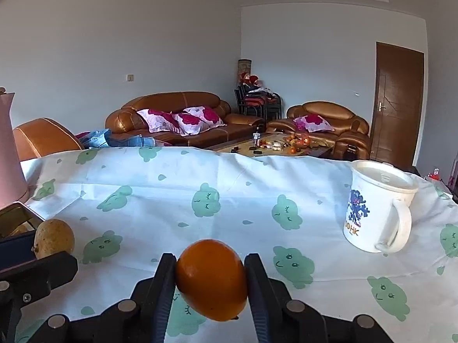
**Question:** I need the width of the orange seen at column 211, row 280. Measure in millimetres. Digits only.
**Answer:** 31

